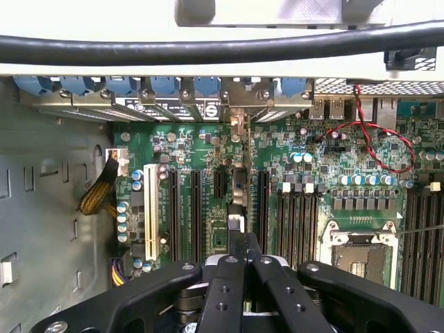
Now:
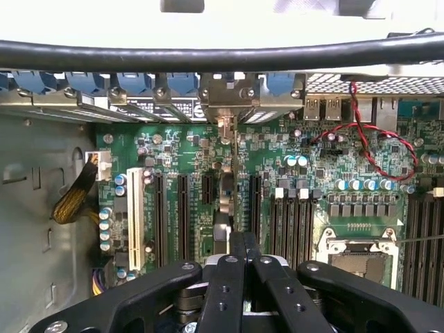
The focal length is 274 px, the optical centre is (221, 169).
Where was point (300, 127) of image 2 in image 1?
[305, 126]
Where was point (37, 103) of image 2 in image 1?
[76, 103]
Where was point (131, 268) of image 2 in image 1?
[147, 258]
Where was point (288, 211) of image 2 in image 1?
[294, 205]
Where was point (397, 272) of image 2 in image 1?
[396, 262]
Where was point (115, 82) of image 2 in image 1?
[146, 84]
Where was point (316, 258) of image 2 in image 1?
[320, 250]
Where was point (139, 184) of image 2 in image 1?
[154, 179]
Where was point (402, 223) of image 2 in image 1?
[401, 216]
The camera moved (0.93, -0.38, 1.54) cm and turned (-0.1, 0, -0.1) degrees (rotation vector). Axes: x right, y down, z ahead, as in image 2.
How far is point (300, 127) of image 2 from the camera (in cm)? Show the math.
Match in image 1: (305, 126)
Lens distortion: small
Corrected for the turn = (305, 126) rotated by (0.1, 0, 0.1) degrees = (305, 126)
Disparity in x = 305 - 300 = 5 px, too small to triangulate
Depth ≈ 23.5 cm
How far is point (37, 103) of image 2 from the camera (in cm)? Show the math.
Match in image 1: (76, 103)
Lens distortion: small
Corrected for the turn = (76, 103) rotated by (0.1, 0, 0.1) degrees = (76, 102)
Disparity in x = 76 - 37 = 39 px
Pixels from centre = 76 - 221 = -145 px
Depth = (focal length * move right - pixels from centre * move ahead) / disparity = (274 * 0.93 - (-145) * 1.54) / 39 = (254.82 - (-223.3)) / 39 = 478.12 / 39 = 12.3 cm
